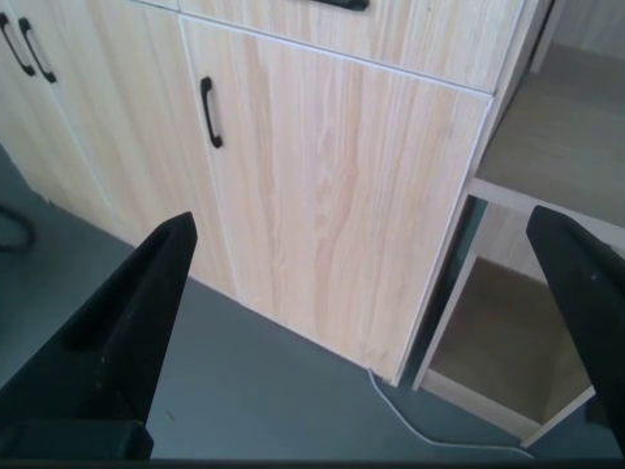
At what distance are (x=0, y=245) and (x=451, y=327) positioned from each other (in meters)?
1.292

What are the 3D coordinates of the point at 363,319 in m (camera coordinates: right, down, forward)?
(0.103, 0.173, 0.847)

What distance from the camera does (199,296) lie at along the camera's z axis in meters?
1.170

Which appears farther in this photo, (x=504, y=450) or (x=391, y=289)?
(x=504, y=450)

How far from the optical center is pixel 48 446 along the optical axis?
0.064 metres

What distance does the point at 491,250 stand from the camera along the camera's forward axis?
1.976 ft

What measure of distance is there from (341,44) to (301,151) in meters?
0.175

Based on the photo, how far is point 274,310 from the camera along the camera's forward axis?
1.004 meters

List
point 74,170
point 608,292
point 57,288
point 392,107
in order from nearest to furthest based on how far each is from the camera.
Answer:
point 608,292 < point 392,107 < point 74,170 < point 57,288

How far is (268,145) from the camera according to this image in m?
0.660

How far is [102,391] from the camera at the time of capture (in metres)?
0.077

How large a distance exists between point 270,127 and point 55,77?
1.610ft

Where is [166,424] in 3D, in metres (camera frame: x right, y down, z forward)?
(-0.334, 0.434, 0.968)

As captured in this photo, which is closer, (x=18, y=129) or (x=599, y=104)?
(x=599, y=104)

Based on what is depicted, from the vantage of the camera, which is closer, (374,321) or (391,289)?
(391,289)

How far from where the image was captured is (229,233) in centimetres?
87.5

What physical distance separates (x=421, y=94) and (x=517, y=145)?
0.573ft

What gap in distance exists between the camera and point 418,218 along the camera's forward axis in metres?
0.609

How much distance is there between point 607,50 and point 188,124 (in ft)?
2.373

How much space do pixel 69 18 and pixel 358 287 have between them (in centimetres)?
65.9

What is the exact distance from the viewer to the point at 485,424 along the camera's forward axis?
38.21 inches

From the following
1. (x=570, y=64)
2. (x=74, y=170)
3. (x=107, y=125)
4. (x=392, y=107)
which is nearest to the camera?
(x=392, y=107)

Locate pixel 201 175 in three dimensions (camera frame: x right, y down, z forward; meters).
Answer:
(-0.205, -0.107, 0.794)
